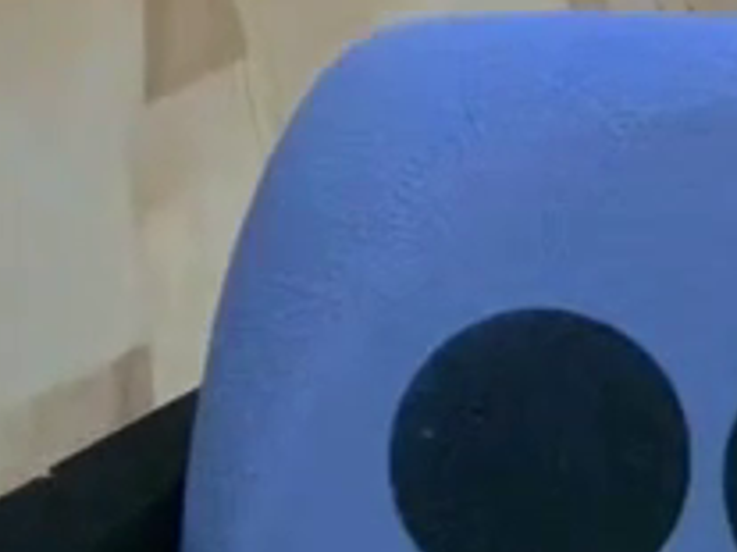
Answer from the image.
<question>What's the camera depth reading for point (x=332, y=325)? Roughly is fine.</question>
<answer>0.07 m</answer>
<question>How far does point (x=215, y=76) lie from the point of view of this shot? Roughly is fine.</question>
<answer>0.32 m</answer>
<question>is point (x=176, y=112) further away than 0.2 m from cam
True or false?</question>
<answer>True</answer>
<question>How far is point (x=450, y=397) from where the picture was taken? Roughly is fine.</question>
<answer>0.07 m</answer>
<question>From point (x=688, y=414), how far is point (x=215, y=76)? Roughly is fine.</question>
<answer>0.27 m</answer>
